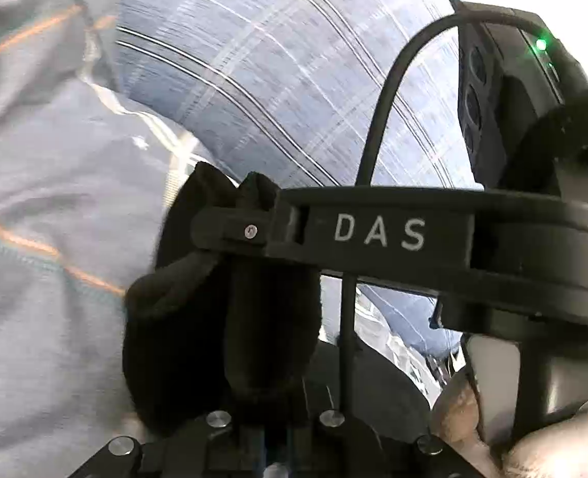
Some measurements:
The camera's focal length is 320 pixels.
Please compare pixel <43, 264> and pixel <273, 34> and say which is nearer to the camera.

pixel <43, 264>

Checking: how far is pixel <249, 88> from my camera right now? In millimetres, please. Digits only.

358

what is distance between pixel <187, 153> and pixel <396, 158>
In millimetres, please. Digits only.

318

